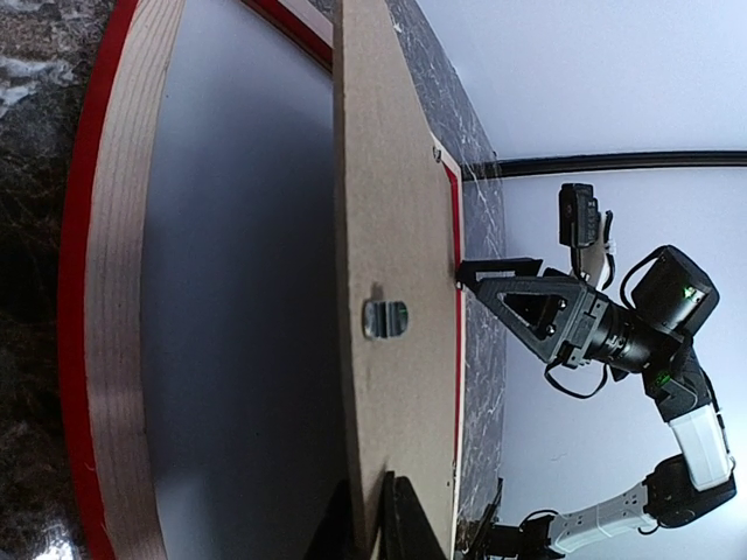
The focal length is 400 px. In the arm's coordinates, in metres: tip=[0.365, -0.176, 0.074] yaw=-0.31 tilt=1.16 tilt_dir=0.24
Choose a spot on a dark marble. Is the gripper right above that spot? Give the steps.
Dark marble: at (61, 26)
Going straight down, the gripper lands at: (203, 448)
Gap right in the picture ≈ -0.065 m
Gap up in the picture ≈ 0.125 m
Picture right, in the arm's axes = (cos(yaw), sin(yaw)) = (cos(-0.31), sin(-0.31)) = (0.952, -0.305)
Picture up, in the arm's axes = (-sin(yaw), cos(yaw)) = (0.305, 0.952)
Move = gap right * picture right + gap up * picture up = -0.065 * (0.952, -0.305) + 0.125 * (0.305, 0.952) = (-0.024, 0.139) m
New position = tip + move = (0.365, -0.176) + (-0.024, 0.139) = (0.341, -0.037) m
Length of the move = sqrt((-0.024)^2 + 0.139^2) = 0.141 m
Lined up (within 0.02 m)? 0.141 >= 0.02, so no
